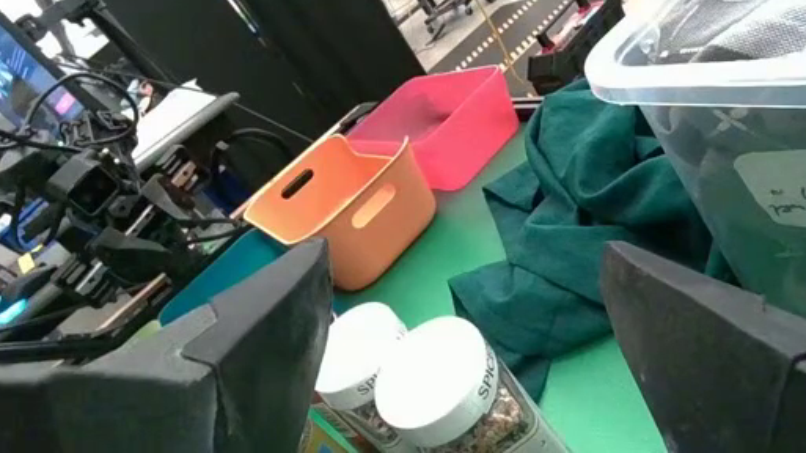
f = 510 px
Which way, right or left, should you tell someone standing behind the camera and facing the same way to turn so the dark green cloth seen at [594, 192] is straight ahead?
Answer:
Right.
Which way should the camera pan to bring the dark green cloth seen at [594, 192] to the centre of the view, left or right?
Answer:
Right.
